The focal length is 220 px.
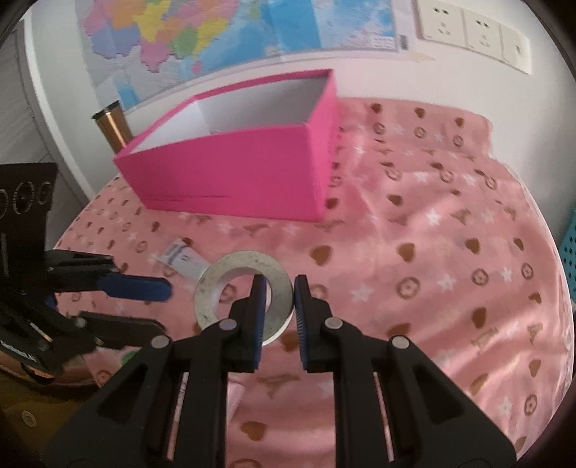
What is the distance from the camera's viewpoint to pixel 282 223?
0.236 m

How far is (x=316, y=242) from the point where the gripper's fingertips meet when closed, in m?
0.082

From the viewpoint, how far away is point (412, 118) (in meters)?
0.296

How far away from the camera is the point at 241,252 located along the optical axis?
0.131m

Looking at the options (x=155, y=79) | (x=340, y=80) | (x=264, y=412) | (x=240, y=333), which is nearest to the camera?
(x=240, y=333)

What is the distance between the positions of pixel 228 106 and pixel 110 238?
0.335m

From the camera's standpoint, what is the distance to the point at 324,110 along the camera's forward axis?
0.198 m

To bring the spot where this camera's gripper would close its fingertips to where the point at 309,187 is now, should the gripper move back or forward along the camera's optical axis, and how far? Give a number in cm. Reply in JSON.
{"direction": "forward", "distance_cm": 6.4}

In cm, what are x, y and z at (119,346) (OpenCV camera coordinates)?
(-8.3, 6.3, 8.0)

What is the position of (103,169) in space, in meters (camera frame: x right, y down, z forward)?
(-0.960, -0.311, 0.902)

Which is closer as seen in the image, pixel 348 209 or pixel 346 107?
pixel 348 209

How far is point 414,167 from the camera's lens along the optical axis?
9.97 inches

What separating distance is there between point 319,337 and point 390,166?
0.853 feet

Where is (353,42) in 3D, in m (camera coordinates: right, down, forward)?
(0.125, -0.307, 0.260)

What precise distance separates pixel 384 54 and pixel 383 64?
0.019 m

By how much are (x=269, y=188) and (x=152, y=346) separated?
0.172 m

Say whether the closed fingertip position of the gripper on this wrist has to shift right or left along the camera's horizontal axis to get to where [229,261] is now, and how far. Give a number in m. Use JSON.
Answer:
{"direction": "left", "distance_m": 0.031}

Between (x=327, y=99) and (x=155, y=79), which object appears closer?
(x=327, y=99)

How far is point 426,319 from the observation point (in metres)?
0.127

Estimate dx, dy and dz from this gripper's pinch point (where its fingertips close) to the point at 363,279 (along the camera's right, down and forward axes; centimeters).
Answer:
(6.7, 0.7, 3.9)

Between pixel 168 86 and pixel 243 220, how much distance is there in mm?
457

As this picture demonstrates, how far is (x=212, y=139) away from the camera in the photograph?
0.592ft

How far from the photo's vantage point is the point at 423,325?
12.4 centimetres

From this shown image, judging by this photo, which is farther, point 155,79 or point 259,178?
point 155,79

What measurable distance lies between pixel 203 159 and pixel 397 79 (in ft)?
1.130

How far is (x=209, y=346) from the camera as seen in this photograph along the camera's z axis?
0.066 m

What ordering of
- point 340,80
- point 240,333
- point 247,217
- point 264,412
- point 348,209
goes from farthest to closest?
point 340,80
point 247,217
point 348,209
point 264,412
point 240,333
